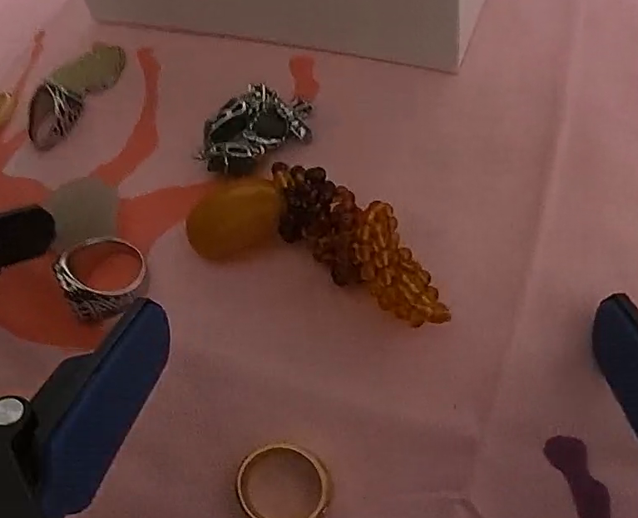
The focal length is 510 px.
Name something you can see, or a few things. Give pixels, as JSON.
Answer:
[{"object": "gold ring", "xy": [285, 485]}]

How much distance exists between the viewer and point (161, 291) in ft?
0.465

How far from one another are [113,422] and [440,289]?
81 millimetres

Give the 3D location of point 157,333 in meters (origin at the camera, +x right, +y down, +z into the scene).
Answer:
(-0.036, 0.018, 0.111)

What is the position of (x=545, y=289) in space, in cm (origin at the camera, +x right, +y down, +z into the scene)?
(5.5, 0.9, 11.7)

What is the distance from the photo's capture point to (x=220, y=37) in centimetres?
19.0

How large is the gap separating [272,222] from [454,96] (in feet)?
0.232

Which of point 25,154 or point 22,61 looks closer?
point 25,154

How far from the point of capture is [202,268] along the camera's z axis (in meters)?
0.142

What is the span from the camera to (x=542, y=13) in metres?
0.160

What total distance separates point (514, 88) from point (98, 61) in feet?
0.572

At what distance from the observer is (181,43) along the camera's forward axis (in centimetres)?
19.4

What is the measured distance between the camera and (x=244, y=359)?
5.00 inches

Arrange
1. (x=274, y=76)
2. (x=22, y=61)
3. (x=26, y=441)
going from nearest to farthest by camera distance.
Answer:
(x=26, y=441), (x=274, y=76), (x=22, y=61)

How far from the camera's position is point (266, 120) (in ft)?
0.493

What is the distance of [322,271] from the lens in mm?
133

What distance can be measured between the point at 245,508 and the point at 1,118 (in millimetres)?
198

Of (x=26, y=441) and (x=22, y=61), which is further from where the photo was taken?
(x=22, y=61)
